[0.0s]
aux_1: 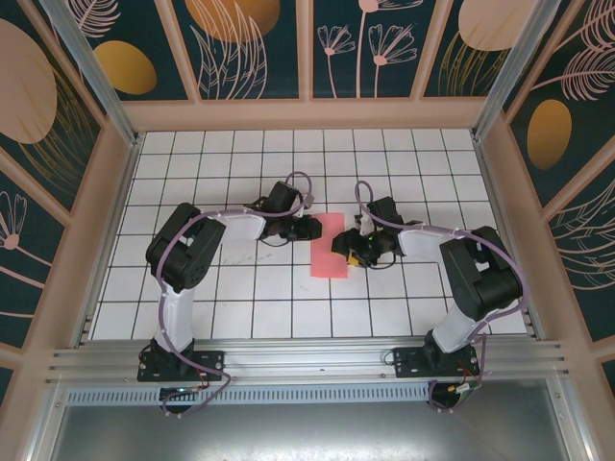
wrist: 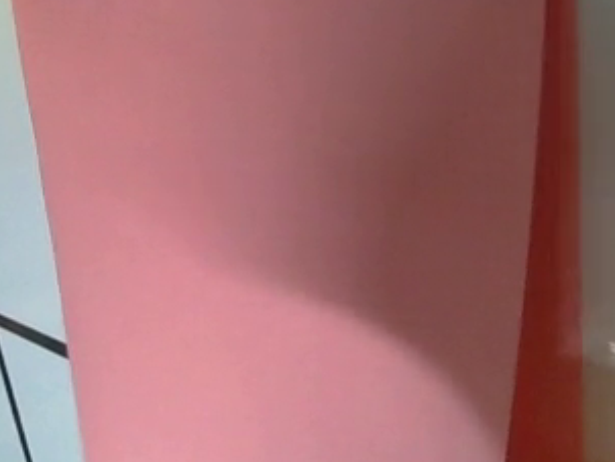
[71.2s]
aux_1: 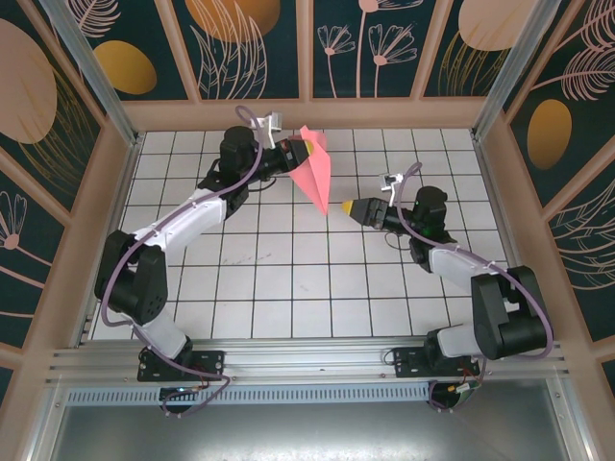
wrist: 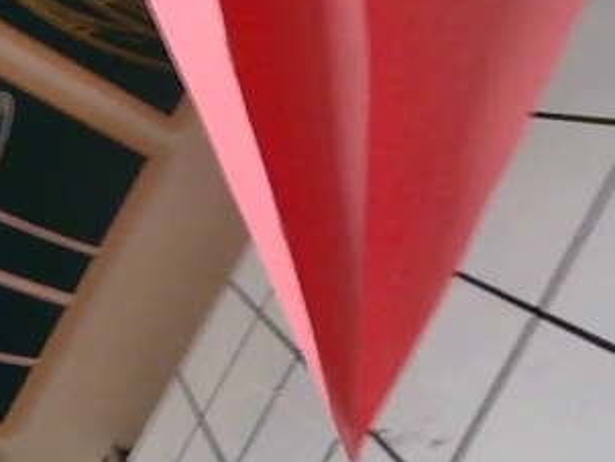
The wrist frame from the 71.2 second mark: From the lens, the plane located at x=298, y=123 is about 9.5 centimeters away.
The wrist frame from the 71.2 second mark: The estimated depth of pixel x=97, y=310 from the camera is 78.4 centimeters.
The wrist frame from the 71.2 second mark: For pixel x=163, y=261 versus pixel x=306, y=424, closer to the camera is pixel x=306, y=424.
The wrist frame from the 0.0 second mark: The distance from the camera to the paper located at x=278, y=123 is 10.3 centimeters.
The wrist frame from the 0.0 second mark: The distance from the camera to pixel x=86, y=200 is 14.0 centimeters.
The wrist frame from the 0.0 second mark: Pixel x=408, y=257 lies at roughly 9.7 centimeters from the camera.
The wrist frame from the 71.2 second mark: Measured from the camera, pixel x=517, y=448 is 35.5 centimeters away.
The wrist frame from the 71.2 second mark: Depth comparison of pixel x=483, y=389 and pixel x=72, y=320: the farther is pixel x=72, y=320.
